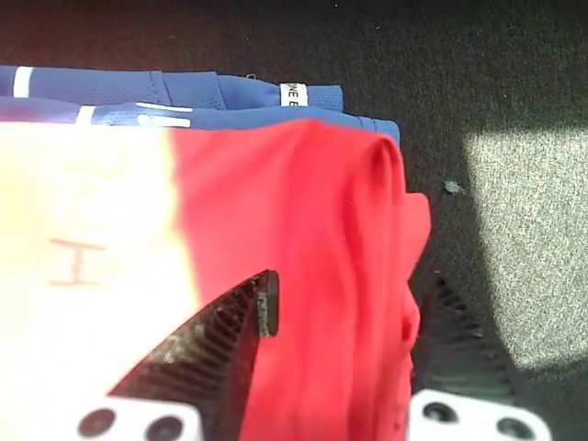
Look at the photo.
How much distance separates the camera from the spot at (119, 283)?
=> 13.3 cm
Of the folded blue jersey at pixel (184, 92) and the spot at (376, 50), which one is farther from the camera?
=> The spot at (376, 50)
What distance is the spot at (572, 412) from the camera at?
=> 20.6 cm
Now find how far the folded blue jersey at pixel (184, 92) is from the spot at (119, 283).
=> 7.9 cm
